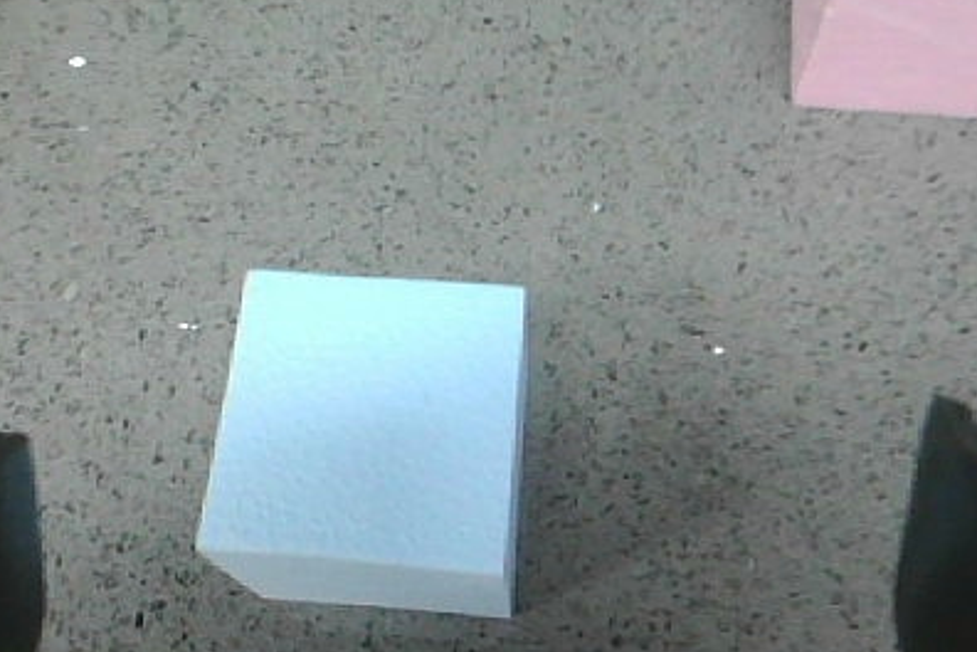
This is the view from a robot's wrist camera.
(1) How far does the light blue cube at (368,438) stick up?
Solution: I'd say 2.4 inches.
